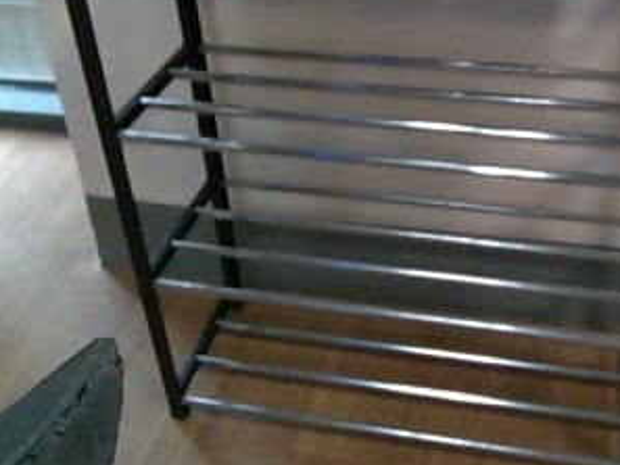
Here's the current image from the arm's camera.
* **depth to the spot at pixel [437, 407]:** 92.2 cm
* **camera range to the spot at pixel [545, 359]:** 96.0 cm
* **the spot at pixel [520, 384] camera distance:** 93.6 cm
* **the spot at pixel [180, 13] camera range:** 83.5 cm
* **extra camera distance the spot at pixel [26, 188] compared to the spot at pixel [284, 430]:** 42.9 cm
